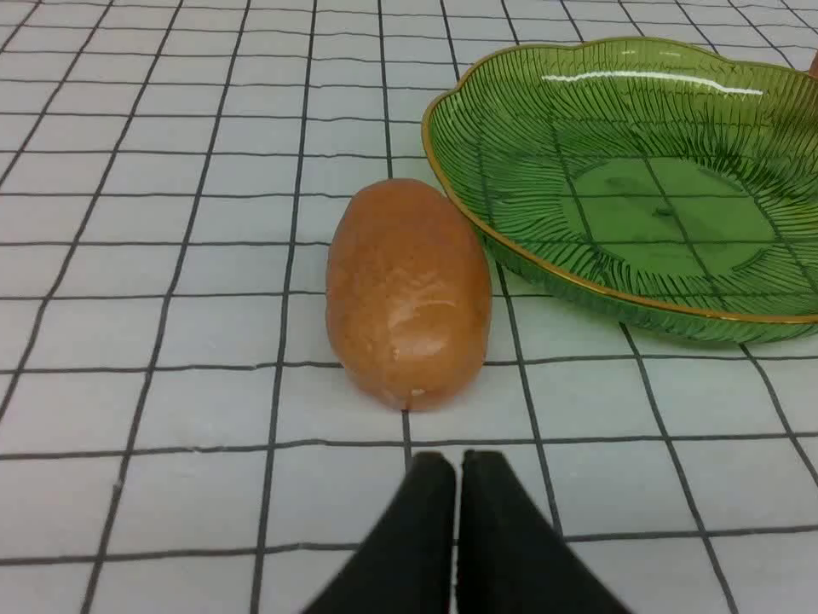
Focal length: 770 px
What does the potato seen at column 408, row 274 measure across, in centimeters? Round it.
6 centimeters.
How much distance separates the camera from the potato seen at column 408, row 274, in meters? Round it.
0.26 meters.
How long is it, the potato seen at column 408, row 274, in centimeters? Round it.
9 centimeters.
